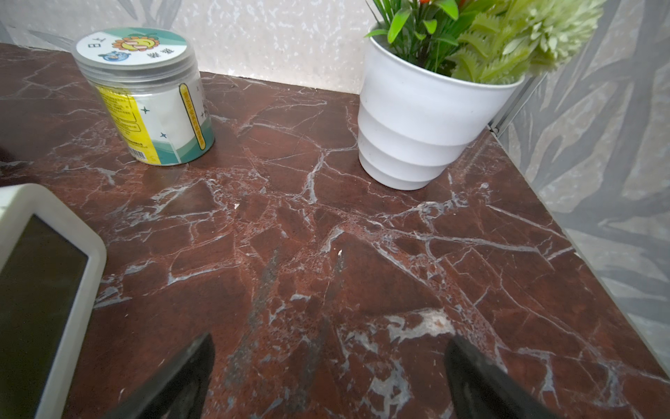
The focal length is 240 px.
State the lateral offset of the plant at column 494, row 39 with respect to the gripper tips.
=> 11 cm right
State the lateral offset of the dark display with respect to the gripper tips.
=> 15 cm left
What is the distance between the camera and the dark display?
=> 13 cm
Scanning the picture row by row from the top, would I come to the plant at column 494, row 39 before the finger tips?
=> yes
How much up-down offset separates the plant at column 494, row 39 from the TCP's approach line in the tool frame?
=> 11 cm up
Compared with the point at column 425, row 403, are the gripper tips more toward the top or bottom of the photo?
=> top
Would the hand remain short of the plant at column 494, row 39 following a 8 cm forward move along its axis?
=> yes
